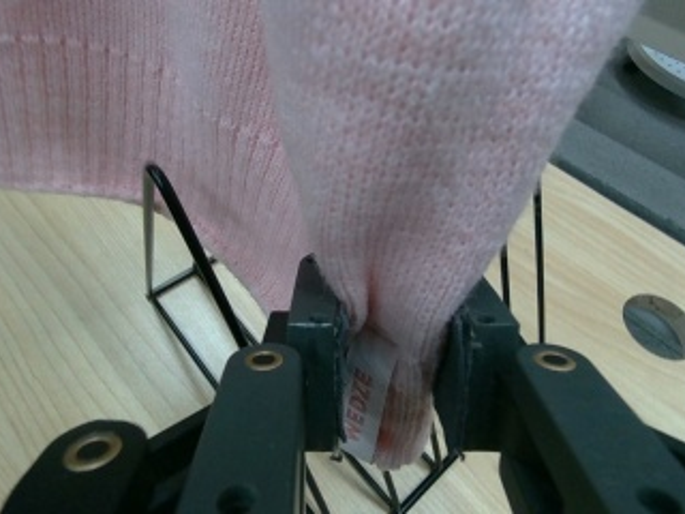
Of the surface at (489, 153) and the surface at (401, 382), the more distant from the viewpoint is the surface at (401, 382).
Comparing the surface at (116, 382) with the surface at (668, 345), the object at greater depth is the surface at (668, 345).
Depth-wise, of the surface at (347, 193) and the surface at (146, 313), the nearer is the surface at (347, 193).
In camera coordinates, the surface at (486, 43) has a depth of 5.9 cm.
